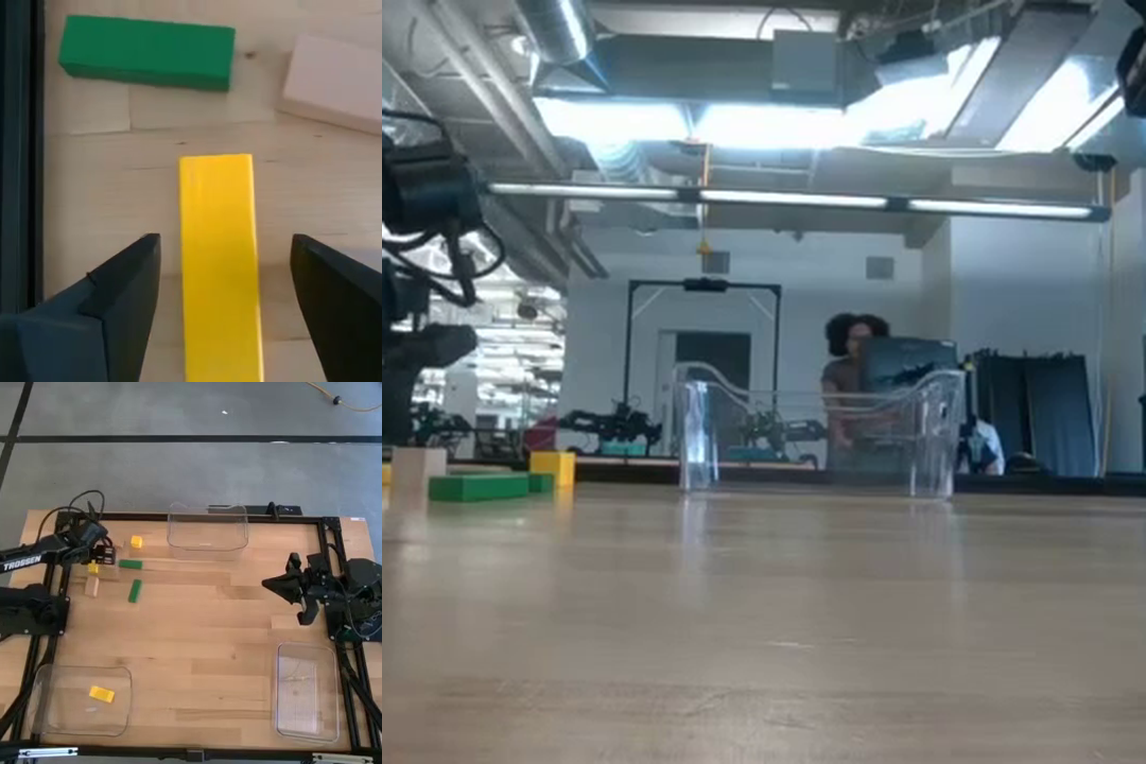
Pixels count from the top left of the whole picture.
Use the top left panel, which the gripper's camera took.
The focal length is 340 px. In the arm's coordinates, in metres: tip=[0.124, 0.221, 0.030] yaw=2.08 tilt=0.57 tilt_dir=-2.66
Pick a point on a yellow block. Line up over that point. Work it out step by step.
Yellow block: at (218, 255)
Going straight down, the gripper lands at: (216, 257)
Gap right in the image ≈ 0.002 m
Gap up in the image ≈ 0.001 m
Image right, in the arm's axes = (cos(yaw), sin(yaw)) = (cos(2.08), sin(2.08)) = (-0.487, 0.873)
Image up, in the arm's axes = (-sin(yaw), cos(yaw)) = (-0.873, -0.487)
Move = gap right × image right + gap up × image up = 0.002 × (-0.487, 0.873) + 0.001 × (-0.873, -0.487) = (-0.002, 0.001) m
New position = tip + move = (0.124, 0.221) + (-0.002, 0.001) = (0.122, 0.222) m
Distance to move = √((-0.002)² + 0.001²) = 0.002 m
Already lined up (within 0.02 m)? 0.002 < 0.02, so yes
